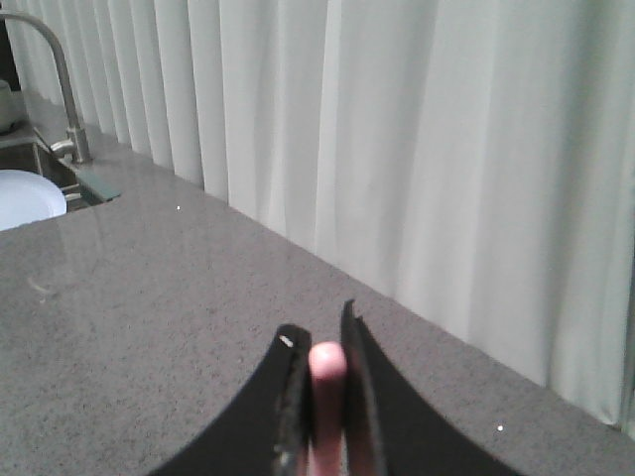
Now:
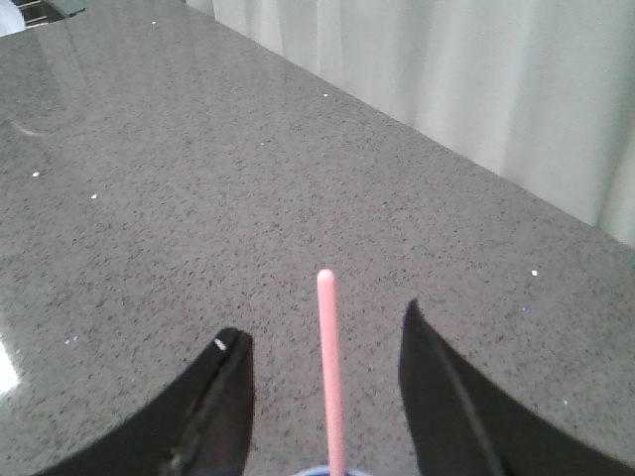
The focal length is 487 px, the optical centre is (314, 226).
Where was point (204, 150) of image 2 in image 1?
[224, 319]
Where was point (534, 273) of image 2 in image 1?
[500, 428]
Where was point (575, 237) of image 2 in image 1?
[531, 397]
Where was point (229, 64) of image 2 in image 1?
[242, 244]
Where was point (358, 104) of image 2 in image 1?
[349, 279]
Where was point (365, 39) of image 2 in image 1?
[354, 231]
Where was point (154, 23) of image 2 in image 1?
[178, 208]
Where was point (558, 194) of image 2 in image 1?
[513, 360]
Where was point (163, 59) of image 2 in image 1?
[187, 240]
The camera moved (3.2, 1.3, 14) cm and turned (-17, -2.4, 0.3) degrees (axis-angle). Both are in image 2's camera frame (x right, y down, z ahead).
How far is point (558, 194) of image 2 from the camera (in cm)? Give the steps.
Match in image 1: (513, 360)
Lens distortion: small
With the camera's turn undone = (513, 360) rotated by (17, 2.4, -0.3) degrees = (530, 212)
Parallax in x = 530 − 558 = -28 px
Pixels from centre = 530 − 314 = 216 px
Depth = (focal length × move right − pixels from centre × move ahead) / parallax = (487 × 3.2 − 216 × 14) / (-28) = (1558.4 − 3024) / (-28) = -1465.6 / (-28) = 52.3 cm
